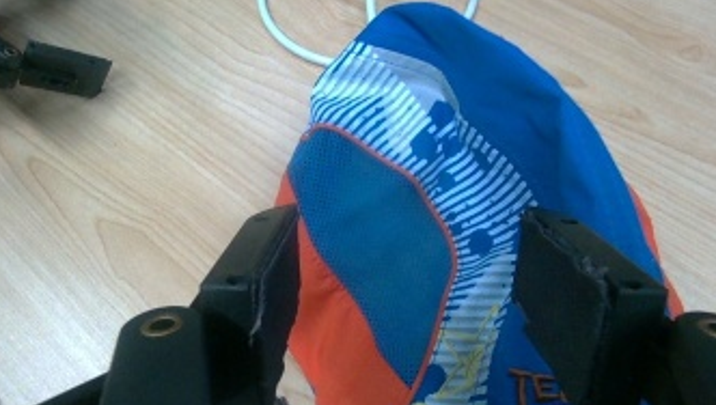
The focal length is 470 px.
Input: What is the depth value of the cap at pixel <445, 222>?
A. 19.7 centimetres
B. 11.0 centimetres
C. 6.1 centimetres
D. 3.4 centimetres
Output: A
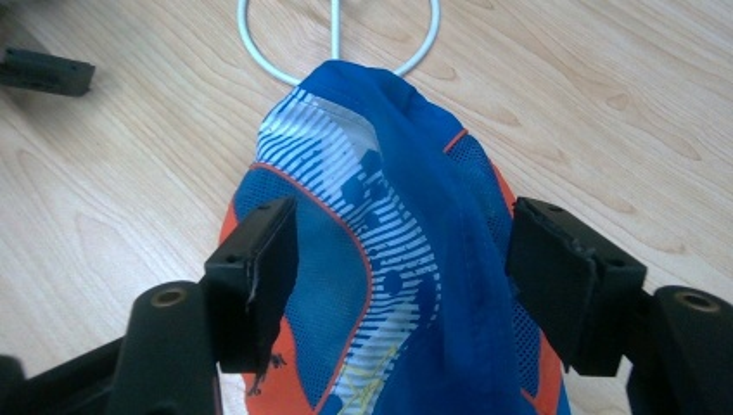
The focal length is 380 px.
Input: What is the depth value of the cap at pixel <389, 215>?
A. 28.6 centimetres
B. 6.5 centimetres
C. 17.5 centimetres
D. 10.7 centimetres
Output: C
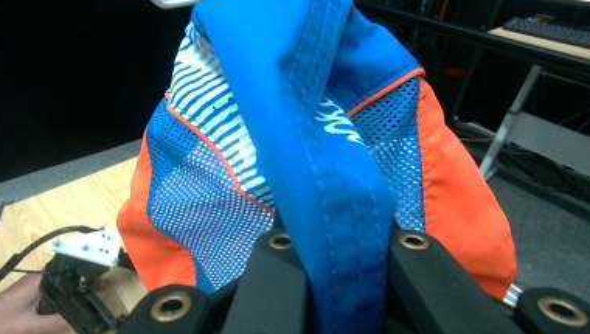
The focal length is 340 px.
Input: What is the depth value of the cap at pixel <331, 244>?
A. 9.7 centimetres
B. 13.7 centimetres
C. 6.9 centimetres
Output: C
